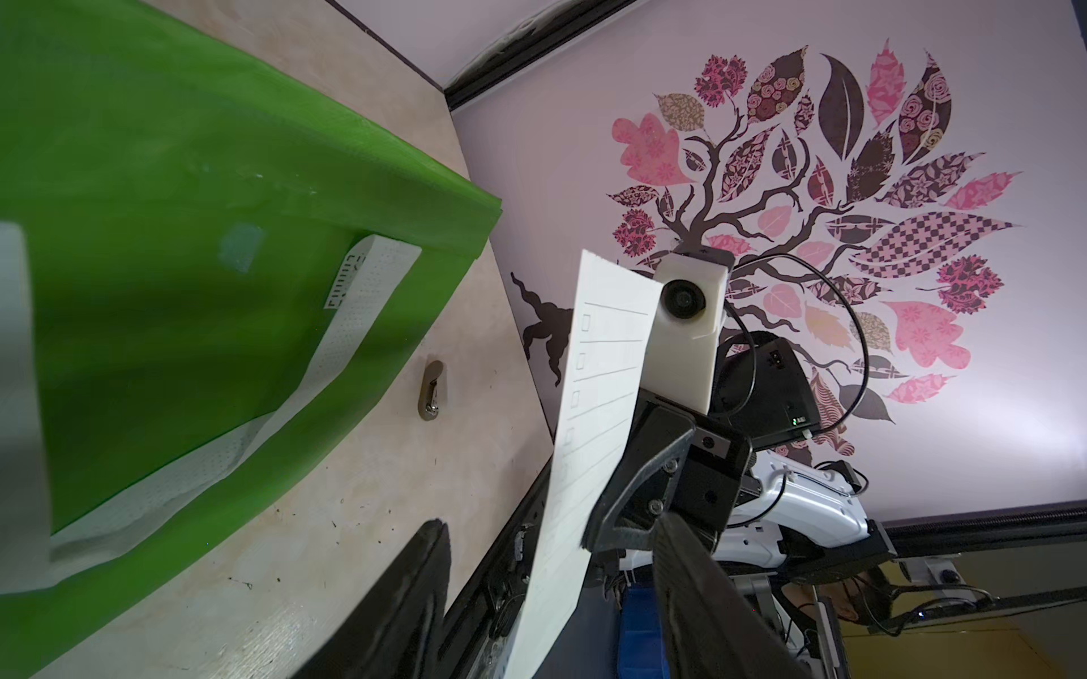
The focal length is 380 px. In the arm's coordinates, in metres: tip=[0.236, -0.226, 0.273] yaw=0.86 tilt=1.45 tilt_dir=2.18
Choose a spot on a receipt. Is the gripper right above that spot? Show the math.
Receipt: at (594, 412)
Where the gripper would land: (47, 647)
Error right in the image ≈ 0.001 m
Error up in the image ≈ 0.033 m
Image right, in the arm's axes = (cos(yaw), sin(yaw)) = (cos(0.86), sin(0.86)) = (0.652, 0.758)
Image up, in the arm's axes = (-sin(yaw), cos(yaw)) = (-0.758, 0.652)
Move = error right × image right + error up × image up = 0.001 × (0.652, 0.758) + 0.033 × (-0.758, 0.652) = (-0.024, 0.022) m
New position = tip + move = (0.236, -0.226) + (-0.024, 0.022) = (0.212, -0.204) m
Length of the move = √((-0.024)² + 0.022²) = 0.033 m
Lined up (within 0.02 m)? 0.033 ≥ 0.02, so no
